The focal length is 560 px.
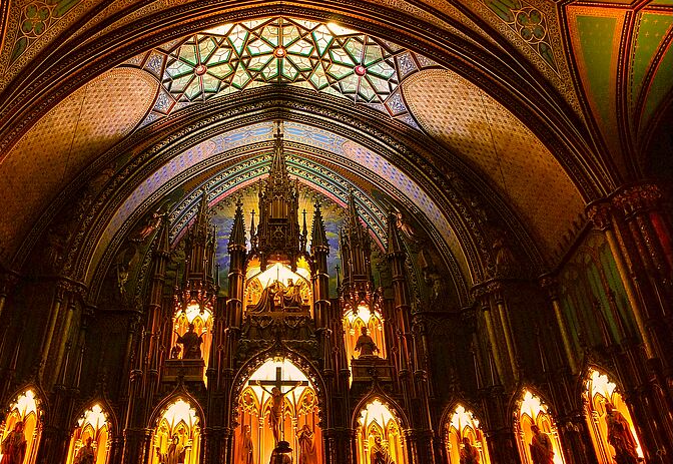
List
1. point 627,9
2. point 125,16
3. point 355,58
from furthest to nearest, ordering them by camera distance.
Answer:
point 355,58 > point 125,16 > point 627,9

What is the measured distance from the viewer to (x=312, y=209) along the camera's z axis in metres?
21.7

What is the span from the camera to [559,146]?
557 inches

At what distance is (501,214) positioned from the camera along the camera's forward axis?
17601mm

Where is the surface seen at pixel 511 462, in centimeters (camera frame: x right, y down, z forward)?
(417, 552, 1354)

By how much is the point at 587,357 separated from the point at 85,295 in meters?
13.7

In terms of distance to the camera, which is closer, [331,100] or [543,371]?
[543,371]

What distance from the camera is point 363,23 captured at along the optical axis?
53.2ft

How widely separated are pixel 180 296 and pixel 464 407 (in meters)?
8.72

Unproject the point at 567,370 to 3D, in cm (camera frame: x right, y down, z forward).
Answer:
(574, 345, 1421)

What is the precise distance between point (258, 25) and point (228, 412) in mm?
11812

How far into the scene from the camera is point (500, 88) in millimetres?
15151

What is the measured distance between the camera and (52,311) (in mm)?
14734

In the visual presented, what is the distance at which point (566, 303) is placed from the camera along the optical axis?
15.4 meters

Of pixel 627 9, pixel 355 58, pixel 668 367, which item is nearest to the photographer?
pixel 668 367

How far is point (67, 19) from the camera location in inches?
545

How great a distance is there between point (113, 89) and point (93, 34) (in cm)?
231

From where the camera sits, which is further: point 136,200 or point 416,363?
point 136,200

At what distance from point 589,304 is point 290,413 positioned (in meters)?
8.23

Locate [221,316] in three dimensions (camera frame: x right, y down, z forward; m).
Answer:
(-3.35, 2.45, 16.11)

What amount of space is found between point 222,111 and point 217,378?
9529 millimetres

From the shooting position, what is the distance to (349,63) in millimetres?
18687
